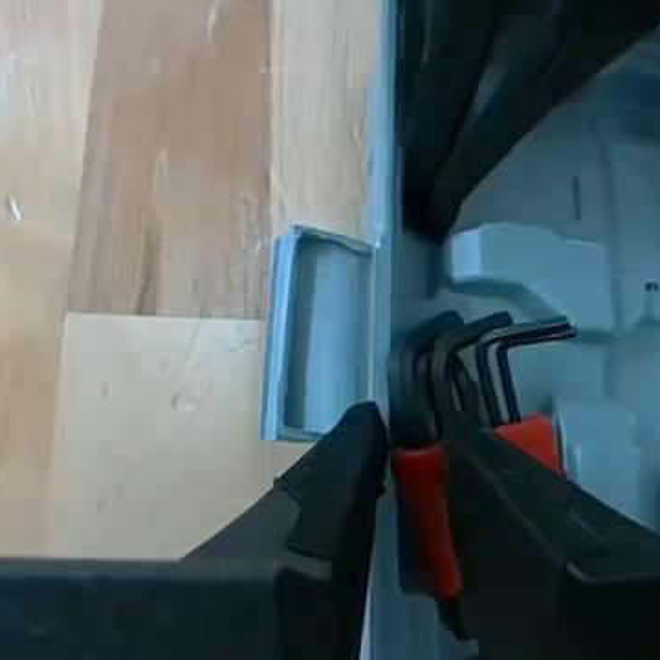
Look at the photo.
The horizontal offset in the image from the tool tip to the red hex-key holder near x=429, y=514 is 4 millimetres right.
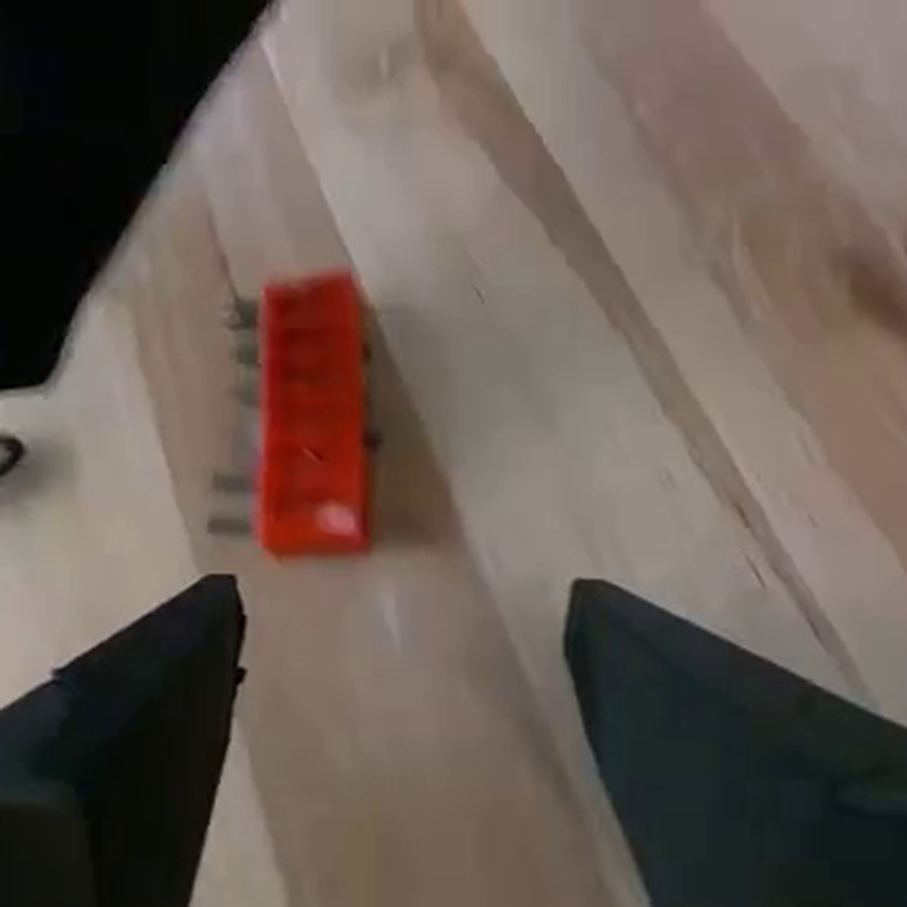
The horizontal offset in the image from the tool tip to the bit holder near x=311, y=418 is 15 millimetres left.
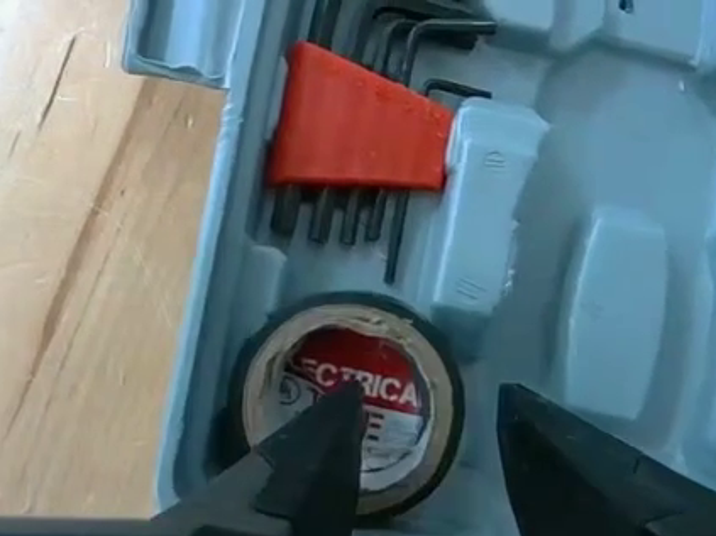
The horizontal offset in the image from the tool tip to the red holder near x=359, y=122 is 13 millimetres left.
